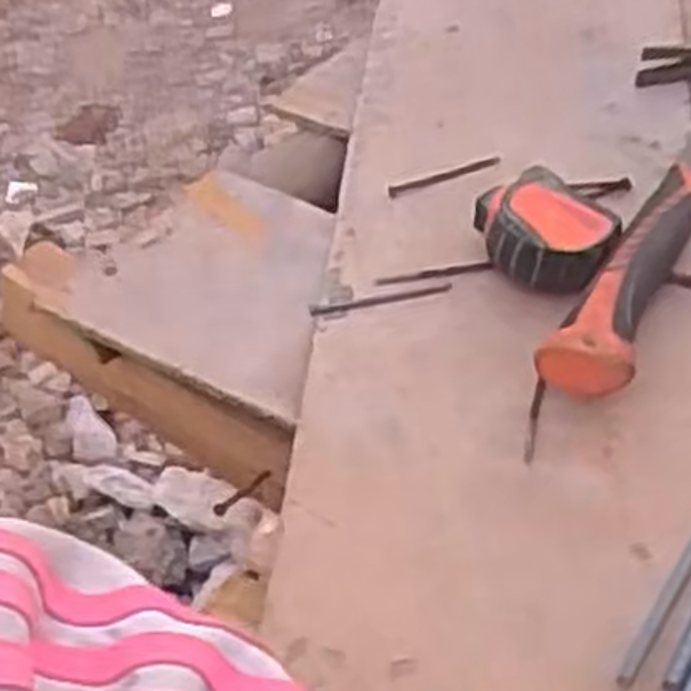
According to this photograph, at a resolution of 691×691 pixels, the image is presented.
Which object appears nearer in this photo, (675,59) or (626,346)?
(626,346)

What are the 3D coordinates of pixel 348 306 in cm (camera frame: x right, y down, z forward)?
(0.1, -2.1, 65.0)

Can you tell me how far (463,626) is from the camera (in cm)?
51.4

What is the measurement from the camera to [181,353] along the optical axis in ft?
2.090

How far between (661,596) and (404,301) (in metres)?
0.211

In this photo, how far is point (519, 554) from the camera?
0.541 metres

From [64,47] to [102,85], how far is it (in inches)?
5.51

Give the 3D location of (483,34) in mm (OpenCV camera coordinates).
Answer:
(97, -219, 862)

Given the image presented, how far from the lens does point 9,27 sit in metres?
2.670

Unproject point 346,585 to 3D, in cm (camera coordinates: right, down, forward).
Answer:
(0.0, 10.4, 52.9)

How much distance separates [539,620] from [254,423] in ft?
0.613

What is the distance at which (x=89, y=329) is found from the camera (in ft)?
2.166

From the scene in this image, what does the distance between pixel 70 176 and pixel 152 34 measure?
51.5 centimetres

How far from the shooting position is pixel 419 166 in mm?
727

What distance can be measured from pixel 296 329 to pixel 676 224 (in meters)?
0.214

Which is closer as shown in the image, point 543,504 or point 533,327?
point 543,504

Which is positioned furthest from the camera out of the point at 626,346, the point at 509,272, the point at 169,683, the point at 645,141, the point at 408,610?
the point at 645,141

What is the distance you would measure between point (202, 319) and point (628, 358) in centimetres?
23.0

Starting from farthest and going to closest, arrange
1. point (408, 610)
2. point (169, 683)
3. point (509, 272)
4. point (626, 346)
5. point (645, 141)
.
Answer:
point (645, 141) > point (509, 272) > point (626, 346) > point (408, 610) > point (169, 683)

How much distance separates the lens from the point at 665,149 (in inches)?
29.46

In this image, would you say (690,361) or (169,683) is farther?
(690,361)

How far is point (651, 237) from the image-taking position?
642 mm

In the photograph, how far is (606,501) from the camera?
56.0cm
